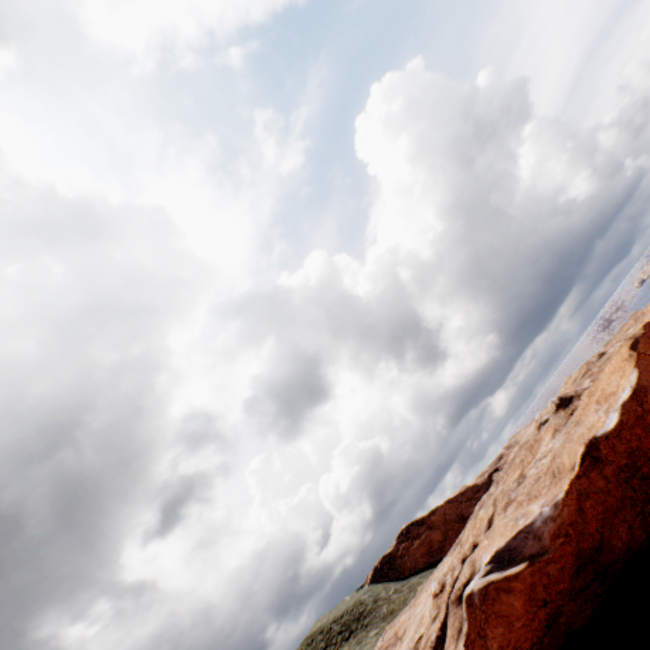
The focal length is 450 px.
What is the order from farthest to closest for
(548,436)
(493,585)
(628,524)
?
(548,436) > (628,524) > (493,585)

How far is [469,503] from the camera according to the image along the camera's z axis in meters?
68.0

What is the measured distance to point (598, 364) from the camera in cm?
6169

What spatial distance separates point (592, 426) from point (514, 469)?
2584 cm

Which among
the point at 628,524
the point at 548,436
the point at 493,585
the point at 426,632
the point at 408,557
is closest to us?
the point at 493,585

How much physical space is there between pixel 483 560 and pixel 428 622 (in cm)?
1207

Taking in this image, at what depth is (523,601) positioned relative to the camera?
21197 mm

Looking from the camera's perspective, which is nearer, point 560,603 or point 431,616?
point 560,603

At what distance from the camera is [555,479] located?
29.9m

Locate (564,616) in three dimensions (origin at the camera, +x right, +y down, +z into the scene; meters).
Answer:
(12.65, 15.41, 21.68)

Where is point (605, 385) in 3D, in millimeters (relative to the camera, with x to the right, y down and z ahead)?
(20043, 4453, 30271)

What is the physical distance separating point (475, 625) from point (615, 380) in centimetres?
1866

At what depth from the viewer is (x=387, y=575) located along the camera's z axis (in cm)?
6493

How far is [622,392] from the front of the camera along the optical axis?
2682cm

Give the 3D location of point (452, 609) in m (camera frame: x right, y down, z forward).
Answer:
(7.61, 16.87, 24.91)

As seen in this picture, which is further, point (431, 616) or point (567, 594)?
point (431, 616)

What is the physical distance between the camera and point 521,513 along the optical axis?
25.7m

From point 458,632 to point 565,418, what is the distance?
92.8ft

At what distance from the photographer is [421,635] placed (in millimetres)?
34554

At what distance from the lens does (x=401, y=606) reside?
169 feet

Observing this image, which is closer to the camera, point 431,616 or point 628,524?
point 628,524

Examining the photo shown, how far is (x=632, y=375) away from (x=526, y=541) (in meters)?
12.3

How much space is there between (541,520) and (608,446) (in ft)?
19.7
